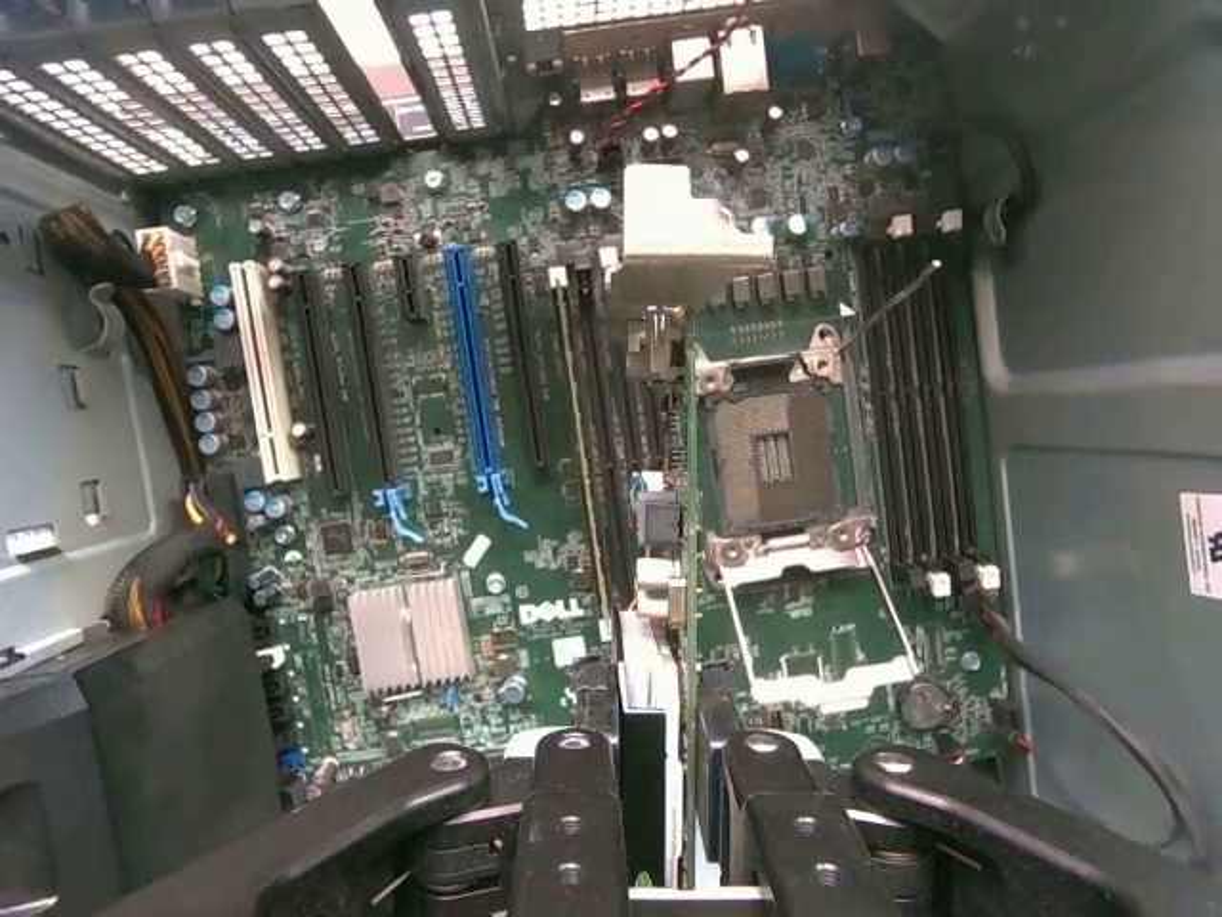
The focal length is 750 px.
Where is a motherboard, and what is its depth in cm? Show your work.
Location: (447, 438)
Endpoints: (239, 484), (979, 395)
Size in the image = √((979 − 239)² + (484 − 395)²) = 745 px
Actual size ≈ 30.7 cm
Depth = focal length × actual size ÷ size in the image = 750 × 30.7 ÷ 745 = 30.9 cm
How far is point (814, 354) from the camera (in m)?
0.306
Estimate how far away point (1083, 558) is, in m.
0.266
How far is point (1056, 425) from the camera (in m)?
0.272
